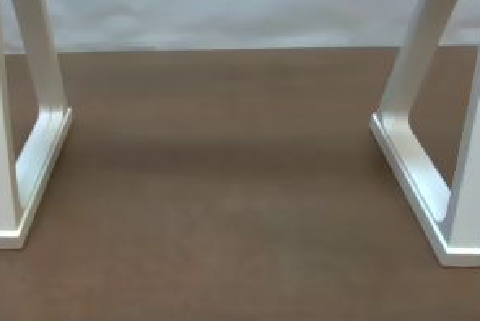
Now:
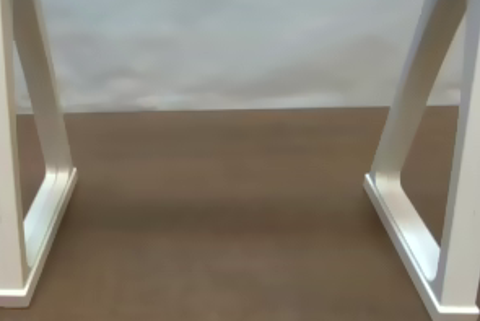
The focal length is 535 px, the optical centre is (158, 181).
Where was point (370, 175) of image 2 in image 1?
[377, 115]
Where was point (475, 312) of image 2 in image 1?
out of view
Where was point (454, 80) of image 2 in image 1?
[470, 17]
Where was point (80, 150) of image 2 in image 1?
[75, 90]
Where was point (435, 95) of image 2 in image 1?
[448, 34]
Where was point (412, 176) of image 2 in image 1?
[421, 118]
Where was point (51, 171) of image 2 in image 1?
[44, 112]
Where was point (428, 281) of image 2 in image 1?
[436, 221]
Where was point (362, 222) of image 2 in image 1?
[367, 164]
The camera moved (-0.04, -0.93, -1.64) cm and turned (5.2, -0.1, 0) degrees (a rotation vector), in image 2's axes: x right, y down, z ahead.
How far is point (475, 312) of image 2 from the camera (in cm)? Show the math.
In image 1: out of view, so can't triangulate
Depth by eye ≈ 32.7 cm
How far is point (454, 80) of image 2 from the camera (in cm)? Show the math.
In image 1: (470, 17)
Lens distortion: small
Corrected for the turn = (470, 17) rotated by (-5.2, 0.1, 0) degrees = (464, 69)
Disparity in y = 69 − 80 = -11 px
Pixels from centre = 69 − 181 = -112 px
Depth = (focal length × move down − pixels from centre × move ahead) / disparity = (535 × (-0.93) − (-112) × (-1.64)) / (-11) = (-497.55 − 183.68) / (-11) = -681.23 / (-11) = 61.9 cm
